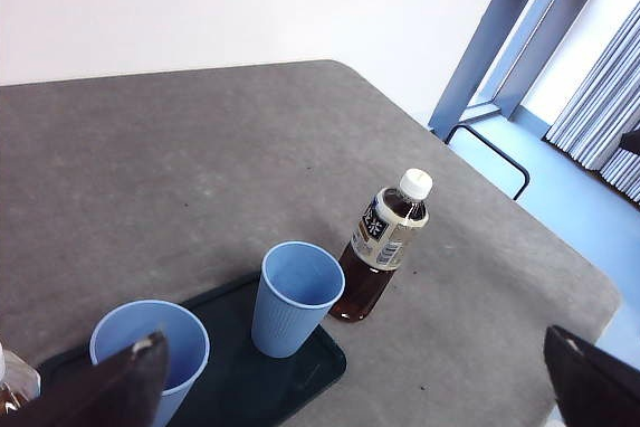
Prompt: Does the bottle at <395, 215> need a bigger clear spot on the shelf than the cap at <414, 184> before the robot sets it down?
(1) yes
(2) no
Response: (1)

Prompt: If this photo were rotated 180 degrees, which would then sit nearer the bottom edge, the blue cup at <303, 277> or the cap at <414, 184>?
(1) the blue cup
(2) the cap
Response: (2)

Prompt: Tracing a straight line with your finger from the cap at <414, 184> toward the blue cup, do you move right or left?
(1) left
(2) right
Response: (1)

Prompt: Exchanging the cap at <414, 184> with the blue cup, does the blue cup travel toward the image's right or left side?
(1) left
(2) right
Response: (2)

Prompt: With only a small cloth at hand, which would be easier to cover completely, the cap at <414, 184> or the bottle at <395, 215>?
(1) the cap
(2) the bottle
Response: (1)

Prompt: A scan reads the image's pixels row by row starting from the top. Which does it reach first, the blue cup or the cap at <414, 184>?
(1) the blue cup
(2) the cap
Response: (2)

